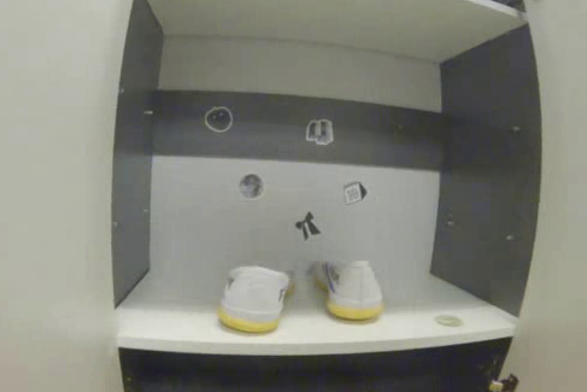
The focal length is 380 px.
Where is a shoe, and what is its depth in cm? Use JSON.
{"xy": [256, 286], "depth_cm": 41.9}
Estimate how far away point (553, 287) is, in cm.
35.2
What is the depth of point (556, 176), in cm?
35.6
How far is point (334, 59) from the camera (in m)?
0.599
